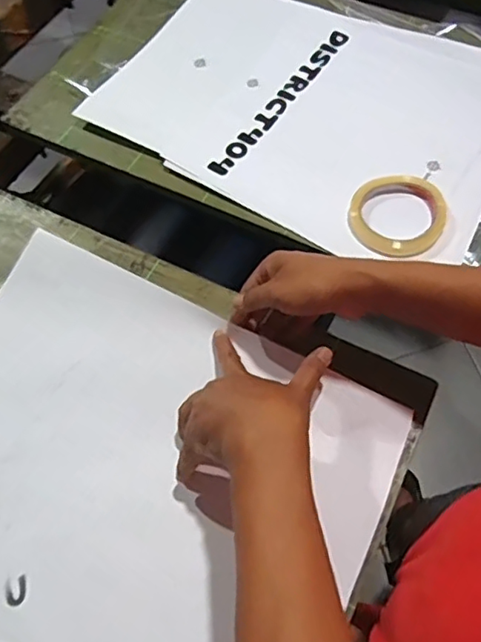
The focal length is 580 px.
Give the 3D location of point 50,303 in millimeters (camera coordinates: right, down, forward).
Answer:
(-183, -18, 571)

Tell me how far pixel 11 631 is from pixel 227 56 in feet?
2.130

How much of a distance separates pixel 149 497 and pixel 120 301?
18.1 cm

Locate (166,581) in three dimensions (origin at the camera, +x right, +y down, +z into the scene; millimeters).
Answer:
(-58, 204, 482)

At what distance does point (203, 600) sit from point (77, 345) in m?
0.249

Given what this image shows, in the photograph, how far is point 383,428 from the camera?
507mm

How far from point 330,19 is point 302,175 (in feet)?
0.863

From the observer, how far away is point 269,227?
0.615 metres

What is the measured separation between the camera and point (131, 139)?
668 mm

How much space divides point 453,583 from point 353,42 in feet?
2.090

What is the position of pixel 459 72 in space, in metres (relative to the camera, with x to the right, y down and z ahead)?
(0.269, -0.305, 0.669)

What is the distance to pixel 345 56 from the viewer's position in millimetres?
707

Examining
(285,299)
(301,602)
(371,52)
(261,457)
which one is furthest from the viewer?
(371,52)

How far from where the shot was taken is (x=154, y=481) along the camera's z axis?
512 mm

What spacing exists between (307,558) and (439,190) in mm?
418

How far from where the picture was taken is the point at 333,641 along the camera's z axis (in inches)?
12.49

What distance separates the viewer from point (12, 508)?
517mm

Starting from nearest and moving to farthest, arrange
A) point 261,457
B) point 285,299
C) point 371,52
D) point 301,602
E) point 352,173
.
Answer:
point 301,602
point 261,457
point 285,299
point 352,173
point 371,52

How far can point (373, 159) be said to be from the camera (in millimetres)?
643

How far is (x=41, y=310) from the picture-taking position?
0.572m

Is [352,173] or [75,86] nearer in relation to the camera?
[352,173]

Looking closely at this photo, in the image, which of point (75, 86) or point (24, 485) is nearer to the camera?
point (24, 485)

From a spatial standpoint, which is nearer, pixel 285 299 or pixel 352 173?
pixel 285 299
